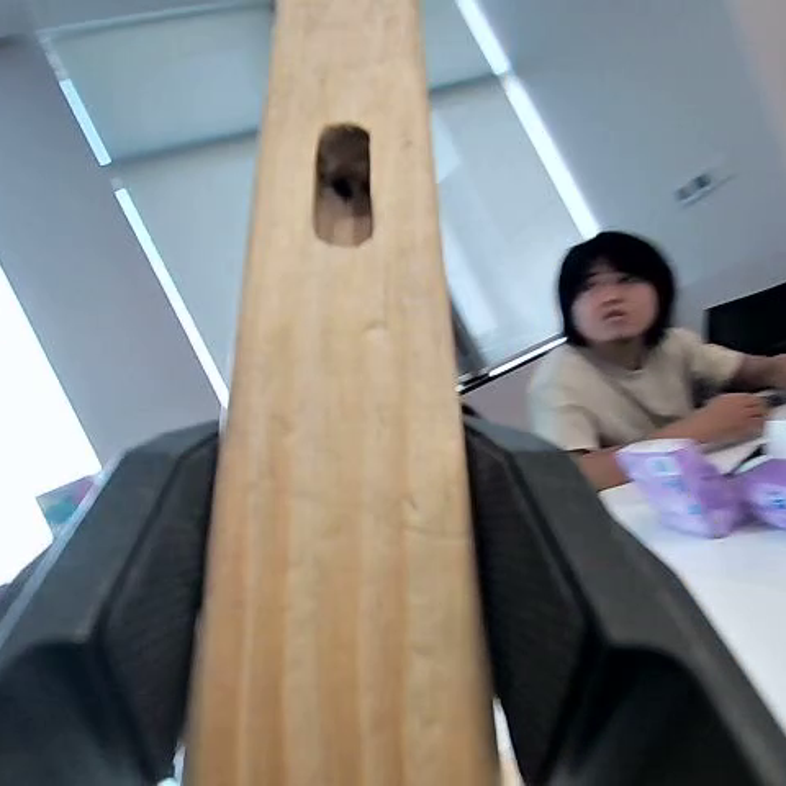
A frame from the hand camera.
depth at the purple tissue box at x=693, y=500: 0.607 meters
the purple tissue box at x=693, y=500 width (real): 0.091 meters
